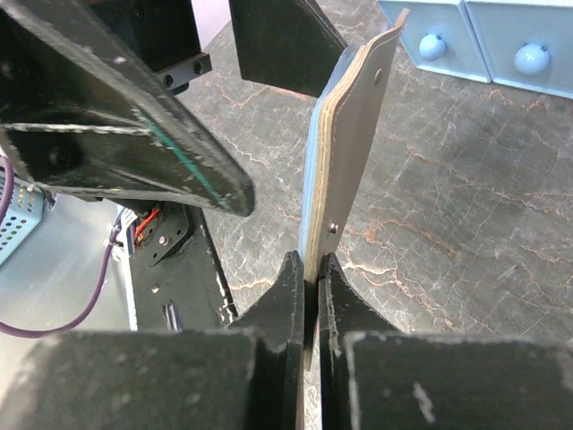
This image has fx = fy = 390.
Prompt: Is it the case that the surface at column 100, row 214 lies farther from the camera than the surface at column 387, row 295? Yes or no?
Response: yes

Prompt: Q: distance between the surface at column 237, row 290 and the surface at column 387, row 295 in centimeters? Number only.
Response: 14.6

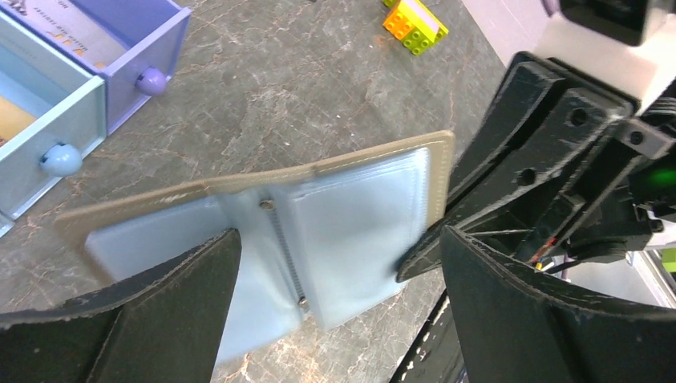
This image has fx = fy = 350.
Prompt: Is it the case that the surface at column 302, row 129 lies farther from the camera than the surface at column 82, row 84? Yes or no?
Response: yes

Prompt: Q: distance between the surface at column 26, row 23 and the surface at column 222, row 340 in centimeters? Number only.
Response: 18.4

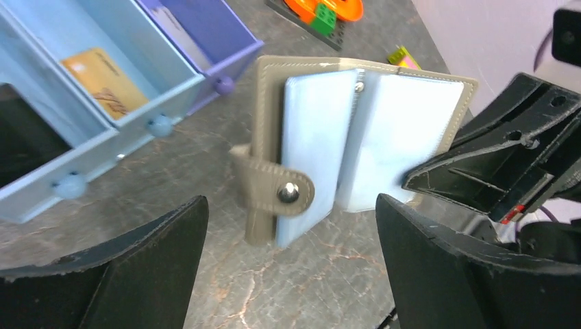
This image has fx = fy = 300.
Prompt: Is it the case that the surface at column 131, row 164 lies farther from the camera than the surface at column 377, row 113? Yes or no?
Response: yes

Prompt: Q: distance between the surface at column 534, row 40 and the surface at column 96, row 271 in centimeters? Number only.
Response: 73.2

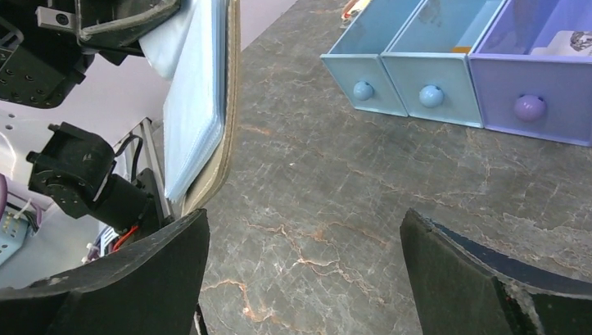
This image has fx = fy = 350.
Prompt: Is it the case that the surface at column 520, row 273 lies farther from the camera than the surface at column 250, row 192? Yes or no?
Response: no

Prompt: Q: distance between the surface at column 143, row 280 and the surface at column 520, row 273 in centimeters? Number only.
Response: 9.0

